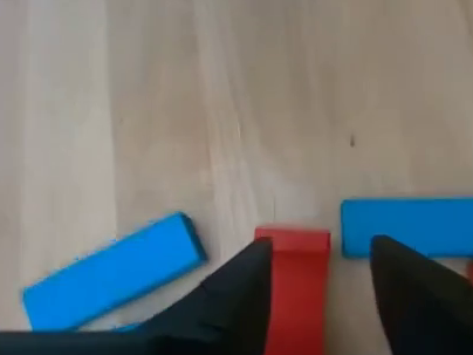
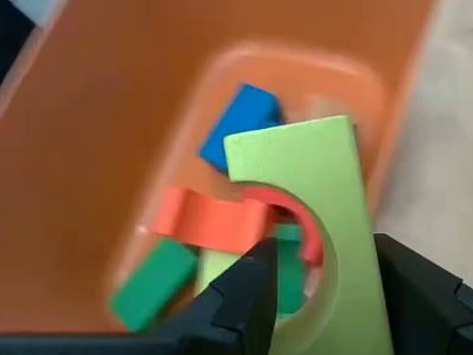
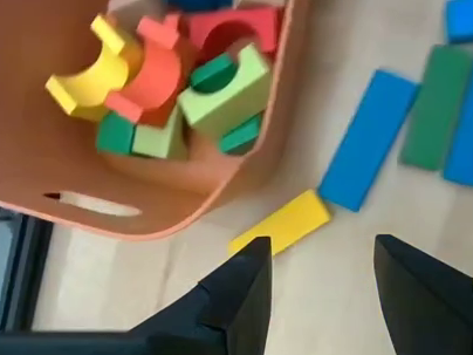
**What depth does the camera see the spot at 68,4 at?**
314 millimeters

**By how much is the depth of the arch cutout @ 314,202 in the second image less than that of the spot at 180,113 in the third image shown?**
192 millimeters

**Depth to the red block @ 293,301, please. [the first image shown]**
149 millimeters

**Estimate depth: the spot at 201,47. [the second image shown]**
307 millimeters

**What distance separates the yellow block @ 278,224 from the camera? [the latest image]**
259 millimeters

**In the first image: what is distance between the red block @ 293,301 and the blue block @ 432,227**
66 millimeters

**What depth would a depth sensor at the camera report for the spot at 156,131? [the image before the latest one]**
300 millimeters

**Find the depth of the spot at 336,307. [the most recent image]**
253 millimeters

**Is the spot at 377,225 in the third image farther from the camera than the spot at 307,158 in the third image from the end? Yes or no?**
Yes

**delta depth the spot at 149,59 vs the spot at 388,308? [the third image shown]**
176 millimeters

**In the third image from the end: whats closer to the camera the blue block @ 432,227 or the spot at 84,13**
The blue block @ 432,227

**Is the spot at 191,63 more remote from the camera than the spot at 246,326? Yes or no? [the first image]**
Yes

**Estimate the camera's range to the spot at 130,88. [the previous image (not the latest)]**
272 millimeters

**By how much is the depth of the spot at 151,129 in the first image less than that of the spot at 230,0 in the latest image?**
66 millimeters

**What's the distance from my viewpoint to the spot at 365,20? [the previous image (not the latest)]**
238 millimeters

